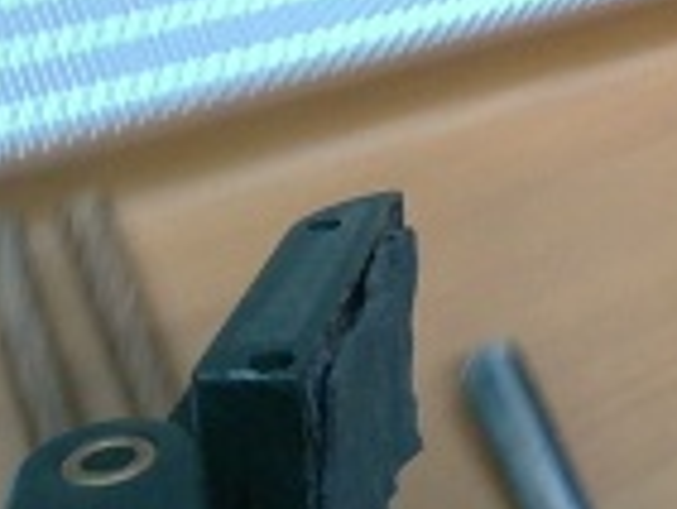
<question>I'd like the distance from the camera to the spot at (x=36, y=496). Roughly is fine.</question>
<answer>7 cm</answer>
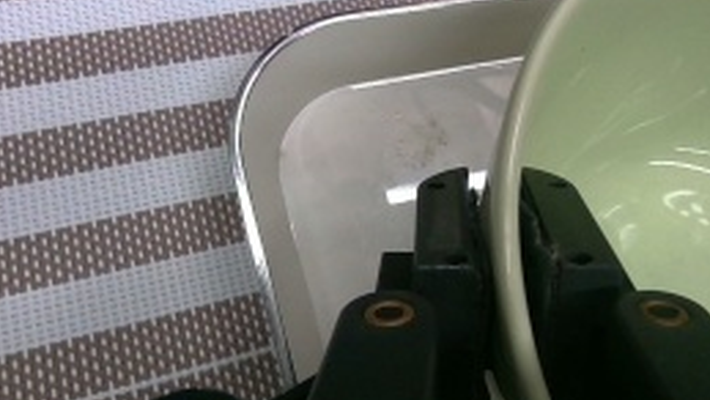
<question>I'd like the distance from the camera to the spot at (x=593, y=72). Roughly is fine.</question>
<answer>10 cm</answer>
